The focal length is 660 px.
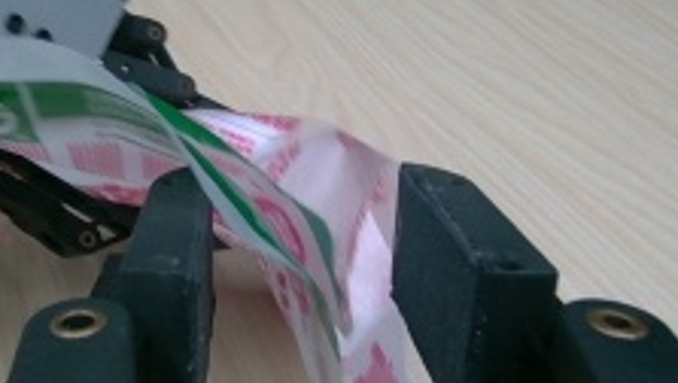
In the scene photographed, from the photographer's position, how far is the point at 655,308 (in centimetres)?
31.0

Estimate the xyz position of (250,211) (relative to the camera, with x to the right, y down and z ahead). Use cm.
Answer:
(-1.5, 0.3, 11.0)

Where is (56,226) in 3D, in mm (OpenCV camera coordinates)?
(-93, 12, 207)

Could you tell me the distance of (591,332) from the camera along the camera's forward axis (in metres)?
0.07

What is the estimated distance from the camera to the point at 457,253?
0.268ft

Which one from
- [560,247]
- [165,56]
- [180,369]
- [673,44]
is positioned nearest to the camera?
[180,369]

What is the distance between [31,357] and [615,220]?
32.7 centimetres

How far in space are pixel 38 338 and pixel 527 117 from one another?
14.19 inches

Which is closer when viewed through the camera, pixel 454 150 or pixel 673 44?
pixel 454 150

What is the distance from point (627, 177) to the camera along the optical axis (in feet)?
1.20

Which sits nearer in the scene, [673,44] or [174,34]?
[174,34]

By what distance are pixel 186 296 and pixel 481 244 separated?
0.115 feet

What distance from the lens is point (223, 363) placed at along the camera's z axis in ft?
0.86

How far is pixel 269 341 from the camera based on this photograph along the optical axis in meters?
0.27

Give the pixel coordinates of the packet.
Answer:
(320, 253)

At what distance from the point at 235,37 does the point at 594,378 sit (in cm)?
38.0

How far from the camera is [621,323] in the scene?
75 mm

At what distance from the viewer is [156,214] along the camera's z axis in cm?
8.5
